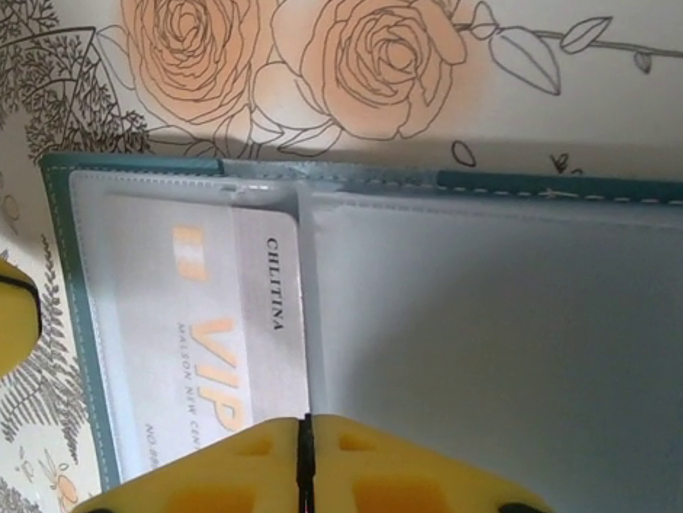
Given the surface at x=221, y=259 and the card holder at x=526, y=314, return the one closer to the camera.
the card holder at x=526, y=314
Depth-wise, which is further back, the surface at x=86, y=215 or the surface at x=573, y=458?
the surface at x=86, y=215
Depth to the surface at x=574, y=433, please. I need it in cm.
about 8.8 cm
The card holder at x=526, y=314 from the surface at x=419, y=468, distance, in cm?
about 2.8 cm
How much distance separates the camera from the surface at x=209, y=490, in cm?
about 7.2 cm
